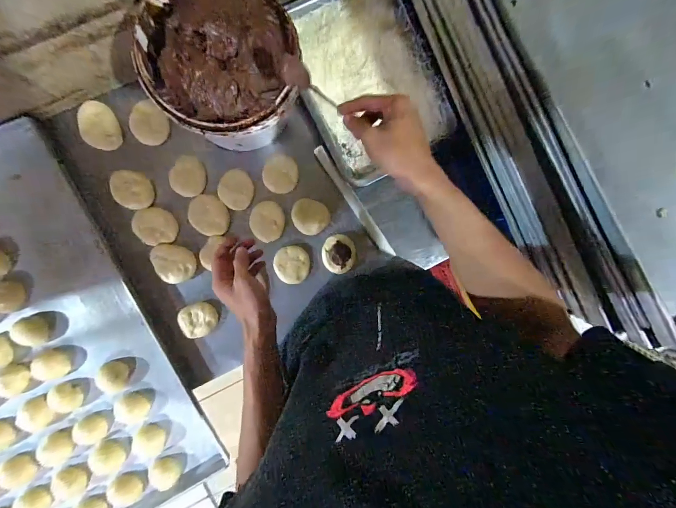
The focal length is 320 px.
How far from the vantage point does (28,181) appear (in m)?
0.577

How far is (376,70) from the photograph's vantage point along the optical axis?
593 millimetres

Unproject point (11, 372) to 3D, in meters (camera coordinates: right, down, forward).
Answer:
(-0.578, 0.210, 0.573)

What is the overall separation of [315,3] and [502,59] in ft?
1.203

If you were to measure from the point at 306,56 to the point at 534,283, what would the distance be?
54.7 cm

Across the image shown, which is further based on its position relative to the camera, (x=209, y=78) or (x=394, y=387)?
(x=209, y=78)

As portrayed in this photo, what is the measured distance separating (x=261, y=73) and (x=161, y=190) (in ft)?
1.004

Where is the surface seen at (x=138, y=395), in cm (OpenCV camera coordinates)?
(-37.6, 26.6, 61.0)

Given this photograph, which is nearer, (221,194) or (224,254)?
(224,254)

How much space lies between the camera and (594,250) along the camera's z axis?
410 mm

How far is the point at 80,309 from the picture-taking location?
1.938 feet

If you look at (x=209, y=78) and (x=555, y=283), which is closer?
(x=209, y=78)

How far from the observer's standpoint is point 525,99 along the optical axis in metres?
0.407

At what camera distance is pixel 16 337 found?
1.865ft

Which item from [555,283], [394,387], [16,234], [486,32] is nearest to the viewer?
[394,387]

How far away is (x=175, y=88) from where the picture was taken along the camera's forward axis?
17.83 inches

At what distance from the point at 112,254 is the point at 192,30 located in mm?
400

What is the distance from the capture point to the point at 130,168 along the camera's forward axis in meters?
0.597

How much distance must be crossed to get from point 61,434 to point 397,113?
0.787 metres

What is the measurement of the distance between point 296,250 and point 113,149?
14.81 inches

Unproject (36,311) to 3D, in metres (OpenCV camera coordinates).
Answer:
(-0.537, 0.103, 0.575)

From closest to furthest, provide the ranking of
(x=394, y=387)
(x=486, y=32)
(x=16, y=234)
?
1. (x=394, y=387)
2. (x=486, y=32)
3. (x=16, y=234)

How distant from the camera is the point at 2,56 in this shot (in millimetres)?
449
